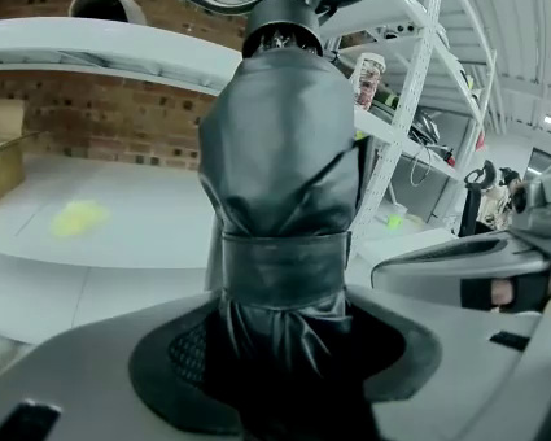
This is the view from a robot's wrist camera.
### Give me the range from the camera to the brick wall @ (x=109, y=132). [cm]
Approx. 68.2 centimetres

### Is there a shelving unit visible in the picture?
Yes, a shelving unit is visible on the right side of the picture.

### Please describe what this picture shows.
The picture shows a dark, leather-like cover with a wide band in the foreground, with a pale surface, a brick wall and a metal shelving unit holding assorted items behind it.

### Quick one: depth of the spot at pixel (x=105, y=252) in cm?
Approx. 36.5 centimetres

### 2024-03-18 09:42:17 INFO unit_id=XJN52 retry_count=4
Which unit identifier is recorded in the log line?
XJN52

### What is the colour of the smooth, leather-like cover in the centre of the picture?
The cover in the centre is black.

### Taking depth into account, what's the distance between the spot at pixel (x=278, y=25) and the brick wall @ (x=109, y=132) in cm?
Approx. 101.7 centimetres

